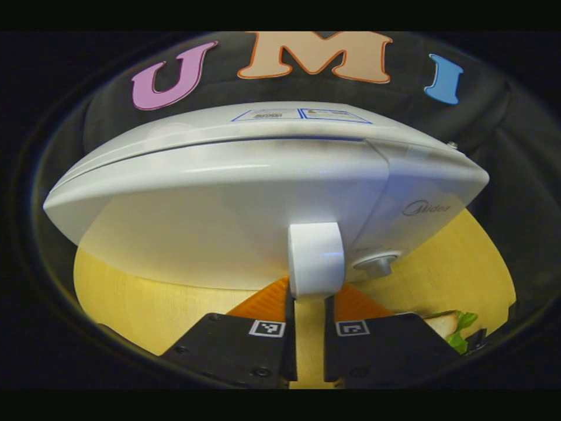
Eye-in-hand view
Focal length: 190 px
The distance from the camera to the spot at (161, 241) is 11.4 cm.
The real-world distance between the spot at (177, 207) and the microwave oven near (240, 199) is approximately 3.5 cm.
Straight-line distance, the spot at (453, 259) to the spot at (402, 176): 34.2 cm.
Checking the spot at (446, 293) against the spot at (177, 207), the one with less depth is the spot at (177, 207).
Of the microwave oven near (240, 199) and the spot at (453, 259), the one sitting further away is the spot at (453, 259).
